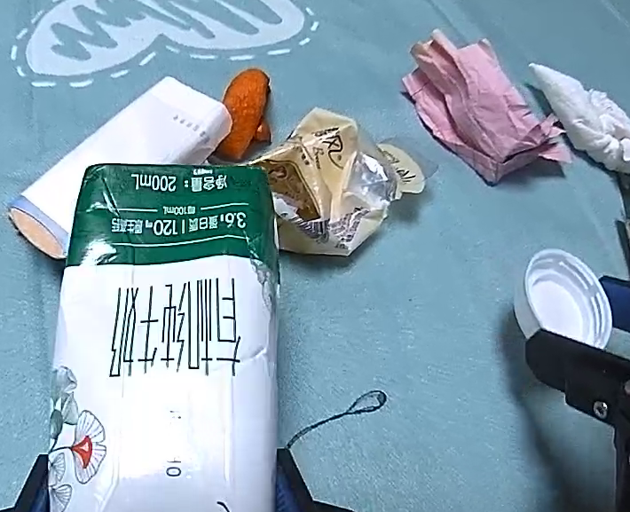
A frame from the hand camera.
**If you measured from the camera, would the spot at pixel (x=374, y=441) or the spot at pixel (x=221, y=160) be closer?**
spot at pixel (x=374, y=441)

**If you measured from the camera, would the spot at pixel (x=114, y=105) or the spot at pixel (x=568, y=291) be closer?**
spot at pixel (x=568, y=291)

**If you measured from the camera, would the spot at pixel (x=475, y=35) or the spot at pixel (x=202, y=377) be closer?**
spot at pixel (x=202, y=377)

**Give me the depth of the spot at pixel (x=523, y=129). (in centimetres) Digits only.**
22.7

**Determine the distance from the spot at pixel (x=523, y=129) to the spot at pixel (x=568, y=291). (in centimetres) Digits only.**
7.5

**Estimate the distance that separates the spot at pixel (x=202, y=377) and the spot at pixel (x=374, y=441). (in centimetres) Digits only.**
8.9

